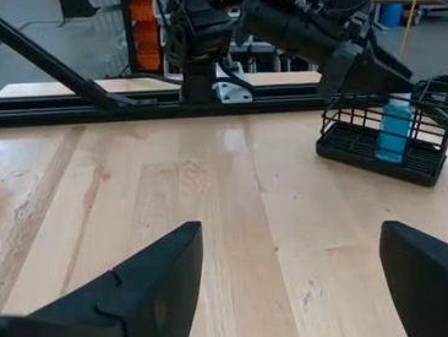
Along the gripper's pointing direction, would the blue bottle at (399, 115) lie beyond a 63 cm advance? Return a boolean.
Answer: False
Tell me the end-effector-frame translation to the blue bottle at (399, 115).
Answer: Go 15.9 cm to the right, 4.7 cm down and 35.1 cm forward.
